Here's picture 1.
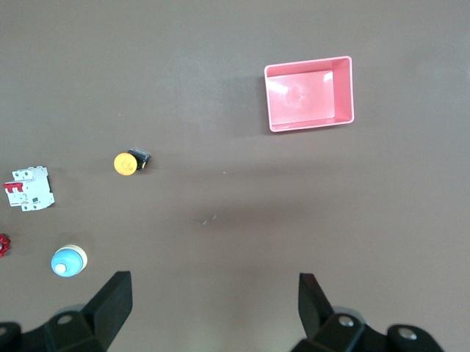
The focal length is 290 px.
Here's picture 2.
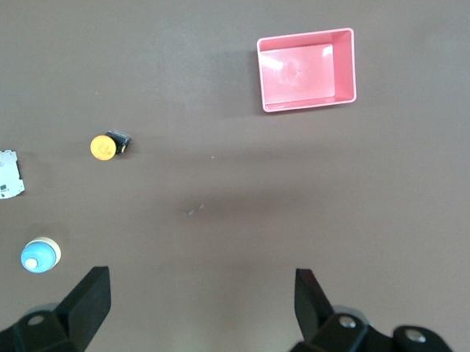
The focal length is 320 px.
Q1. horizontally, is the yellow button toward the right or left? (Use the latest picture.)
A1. left

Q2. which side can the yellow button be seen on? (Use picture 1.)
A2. left

